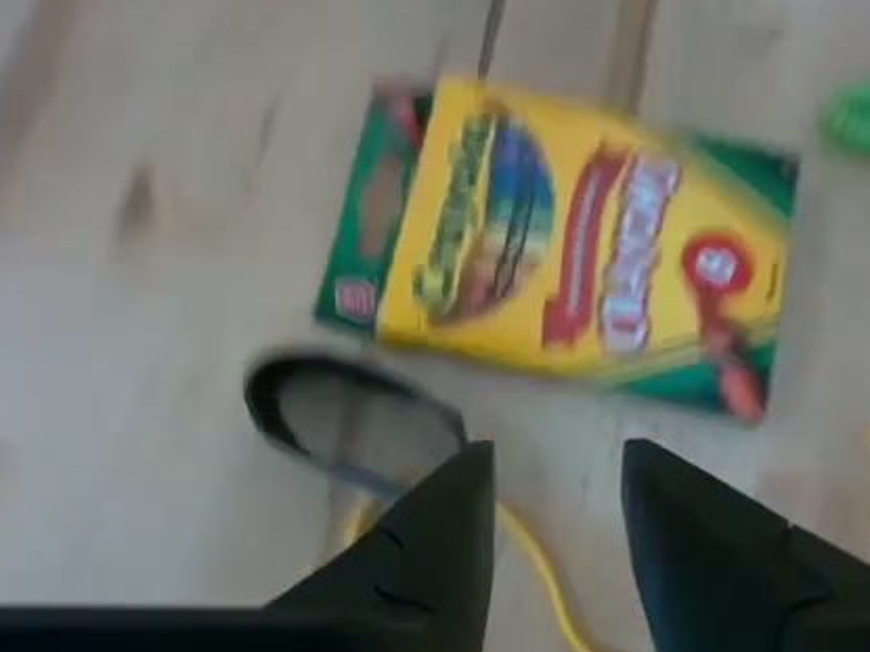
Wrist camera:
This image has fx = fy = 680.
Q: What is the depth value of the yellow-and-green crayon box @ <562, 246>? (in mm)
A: Roughly 167 millimetres
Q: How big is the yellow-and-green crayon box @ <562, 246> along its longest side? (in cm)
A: Roughly 11.3 centimetres
